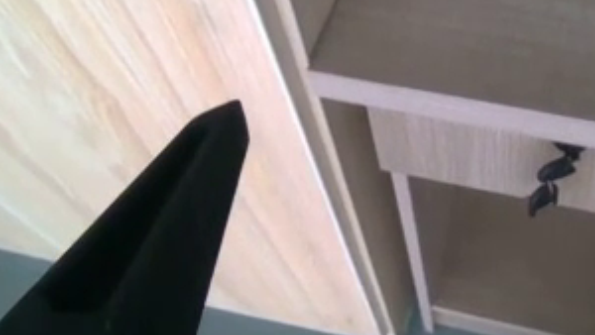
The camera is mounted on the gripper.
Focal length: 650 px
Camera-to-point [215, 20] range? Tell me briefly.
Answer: 36.6 cm, roughly.
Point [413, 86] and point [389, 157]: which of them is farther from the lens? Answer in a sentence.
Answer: Point [389, 157] is farther.
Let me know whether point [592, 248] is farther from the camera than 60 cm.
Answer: Yes.
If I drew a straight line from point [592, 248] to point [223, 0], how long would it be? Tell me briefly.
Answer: Approximately 71.0 cm.
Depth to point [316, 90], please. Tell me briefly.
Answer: Maybe 41.3 cm.
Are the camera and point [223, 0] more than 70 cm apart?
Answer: No.
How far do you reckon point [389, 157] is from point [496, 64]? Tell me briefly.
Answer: approx 13.5 cm
